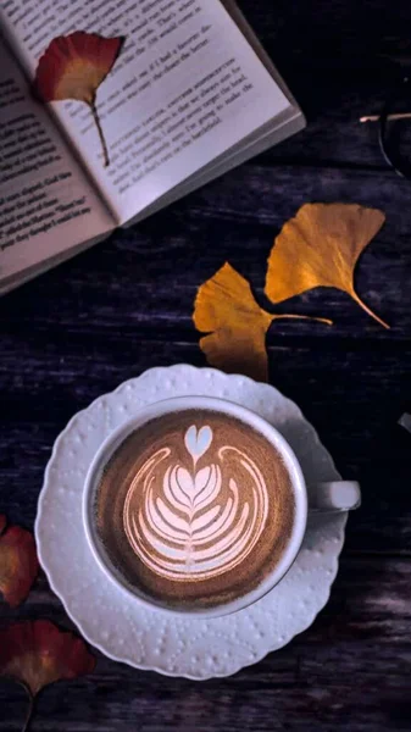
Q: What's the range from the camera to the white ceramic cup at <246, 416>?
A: It's roughly 61.9 cm from the lens.
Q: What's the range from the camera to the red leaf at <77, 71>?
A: It's roughly 67.3 cm from the lens.
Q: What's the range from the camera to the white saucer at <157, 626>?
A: It's roughly 64.4 cm from the lens.
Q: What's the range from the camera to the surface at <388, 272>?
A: It's roughly 69.0 cm from the lens.
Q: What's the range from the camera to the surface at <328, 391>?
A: It's roughly 68.3 cm from the lens.
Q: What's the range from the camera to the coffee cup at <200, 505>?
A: It's roughly 63.0 cm from the lens.
